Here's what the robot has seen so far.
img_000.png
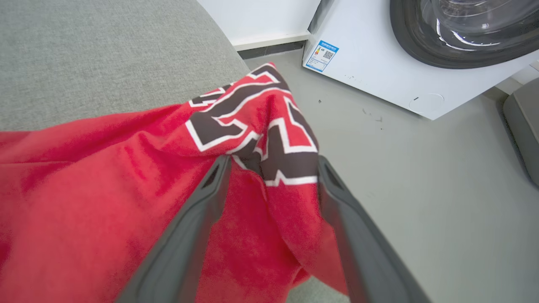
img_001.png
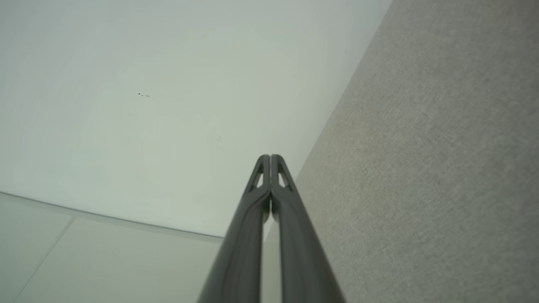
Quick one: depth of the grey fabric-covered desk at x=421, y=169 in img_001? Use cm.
17.7 centimetres from the camera.
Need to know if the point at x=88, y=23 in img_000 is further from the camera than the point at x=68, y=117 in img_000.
yep
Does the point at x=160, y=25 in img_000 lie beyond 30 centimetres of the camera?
nope
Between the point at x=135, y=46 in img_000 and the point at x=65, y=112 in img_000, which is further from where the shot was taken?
The point at x=135, y=46 in img_000 is farther.
